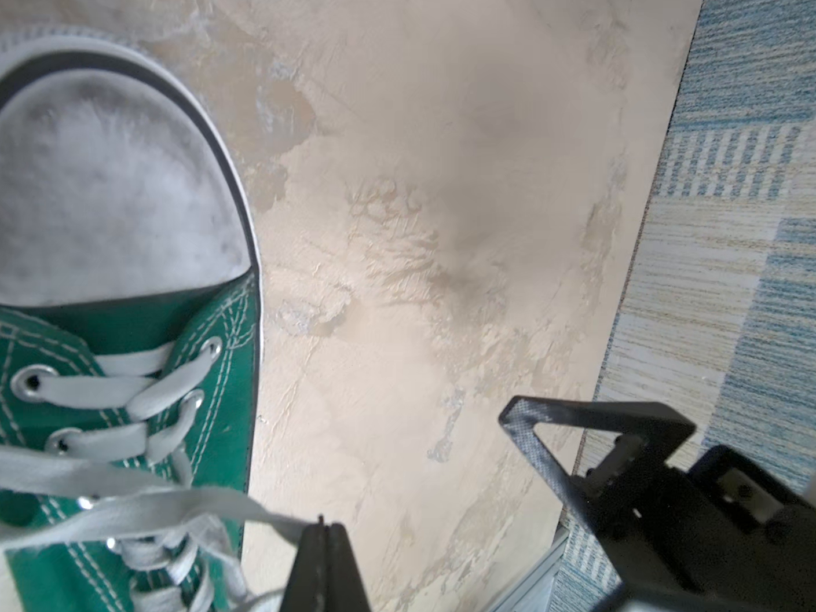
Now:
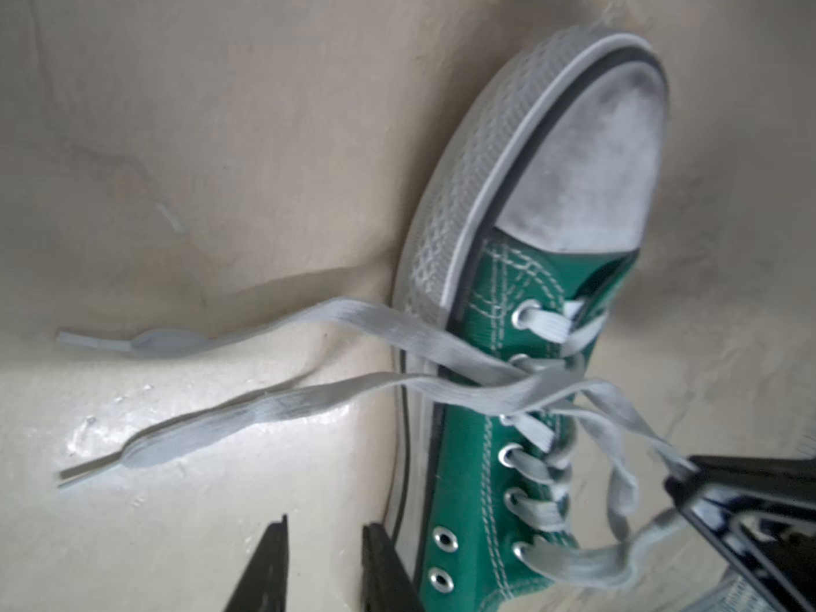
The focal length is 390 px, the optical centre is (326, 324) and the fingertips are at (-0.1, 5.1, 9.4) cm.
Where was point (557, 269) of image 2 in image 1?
[56, 325]
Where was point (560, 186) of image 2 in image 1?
[4, 226]
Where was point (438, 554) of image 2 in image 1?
out of view
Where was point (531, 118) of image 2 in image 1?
out of view
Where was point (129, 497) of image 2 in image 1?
out of view
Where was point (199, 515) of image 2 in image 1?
out of view
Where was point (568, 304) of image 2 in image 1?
[128, 358]
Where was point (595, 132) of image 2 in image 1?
[35, 157]
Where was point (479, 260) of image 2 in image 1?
out of view
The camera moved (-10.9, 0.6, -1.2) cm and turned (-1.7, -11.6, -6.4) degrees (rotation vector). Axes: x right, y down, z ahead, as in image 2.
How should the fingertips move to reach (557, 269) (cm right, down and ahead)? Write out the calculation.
Match in image 1: (56, 325)
Lens distortion: small
With the camera's turn undone = (56, 325) rotated by (1.7, 11.6, 6.4) degrees = (161, 291)
Disparity in x = 161 - 557 = -396 px
Pixels from centre = 161 - 326 = -165 px
Depth = (focal length × move right - pixels from centre × move ahead) / disparity = (390 × (-10.9) - (-165) × (-1.2)) / (-396) = (-4251 - 198) / (-396) = -4449 / (-396) = 11.2 cm
Right of the camera = (x - centre x) × depth / focal length = (557 - 326) × 11.2 / 390 = 6.6 cm
Down from the camera = (y - centre y) × depth / focal length = (269 - 324) × 11.2 / 390 = -1.6 cm
Offset = (right, down, depth) - fingertips = (6.6, -1.6, 11.2) - (-0.1, 5.1, 9.4) = (6.7, -6.7, 1.8) cm
Is that point where the fingertips would close? no
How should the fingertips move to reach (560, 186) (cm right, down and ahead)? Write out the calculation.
Match in image 1: (4, 226)
Lens distortion: small
With the camera's turn undone = (4, 226) rotated by (1.7, 11.6, 6.4) degrees = (128, 200)
Disparity in x = 128 - 560 = -432 px
Pixels from centre = 128 - 326 = -198 px
Depth = (focal length × move right - pixels from centre × move ahead) / disparity = (390 × (-10.9) - (-198) × (-1.2)) / (-432) = (-4251 - 237.6) / (-432) = -4488.6 / (-432) = 10.4 cm
Right of the camera ≈ 6.3 cm
Down from the camera ≈ -3.4 cm
Offset = (right, down, depth) - fingertips = (6.3, -3.4, 10.4) - (-0.1, 5.1, 9.4) = (6.4, -8.5, 1.0) cm
Is that point where the fingertips would close? no
